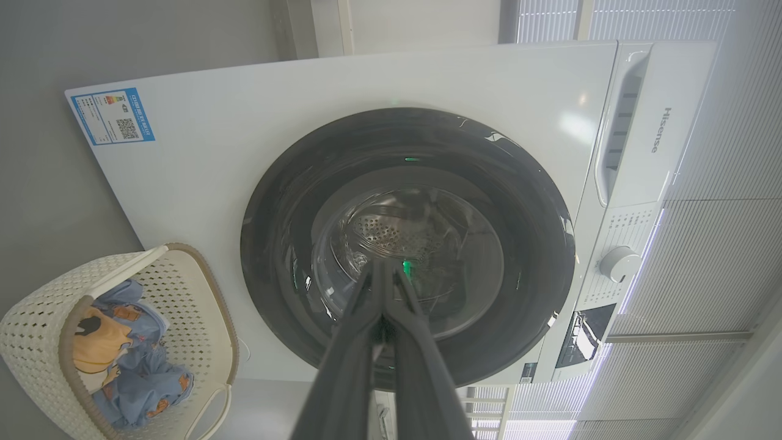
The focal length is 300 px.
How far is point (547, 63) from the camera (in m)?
0.339
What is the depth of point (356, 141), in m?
0.359
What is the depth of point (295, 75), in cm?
35.0
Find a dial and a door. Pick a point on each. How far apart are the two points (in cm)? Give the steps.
Dial: pixel (618, 263), depth: about 45.4 cm
Door: pixel (406, 244), depth: about 48.8 cm
Gap across the image: about 32.4 cm
Depth gap = 48.8 - 45.4 = 3.4 cm
Total distance = sqrt(gap across the image^2 + depth gap^2) = sqrt(32.4^2 + 3.4^2) = 32.6 cm
